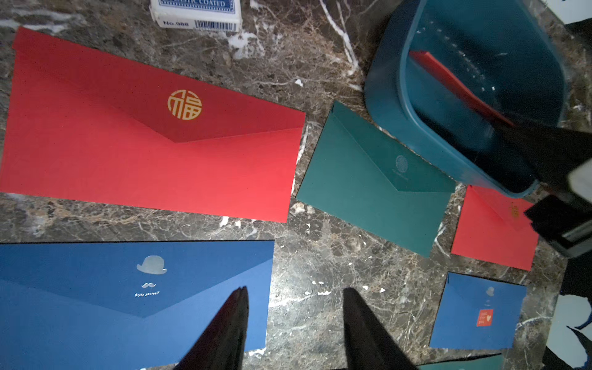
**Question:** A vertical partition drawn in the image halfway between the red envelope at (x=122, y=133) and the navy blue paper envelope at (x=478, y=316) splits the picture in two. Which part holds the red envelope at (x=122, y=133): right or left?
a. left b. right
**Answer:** a

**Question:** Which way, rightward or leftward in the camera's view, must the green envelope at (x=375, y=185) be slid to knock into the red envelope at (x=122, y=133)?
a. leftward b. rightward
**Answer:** a

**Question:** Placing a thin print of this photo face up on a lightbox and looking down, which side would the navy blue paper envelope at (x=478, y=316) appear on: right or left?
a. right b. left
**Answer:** a

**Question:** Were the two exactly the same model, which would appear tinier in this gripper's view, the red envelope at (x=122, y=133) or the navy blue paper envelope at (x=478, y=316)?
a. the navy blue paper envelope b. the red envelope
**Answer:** a

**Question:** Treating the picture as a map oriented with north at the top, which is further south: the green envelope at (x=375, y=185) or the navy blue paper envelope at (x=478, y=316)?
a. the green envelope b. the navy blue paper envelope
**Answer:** b

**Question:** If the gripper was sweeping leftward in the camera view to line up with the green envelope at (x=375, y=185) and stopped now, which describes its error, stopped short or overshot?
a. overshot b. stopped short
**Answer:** a

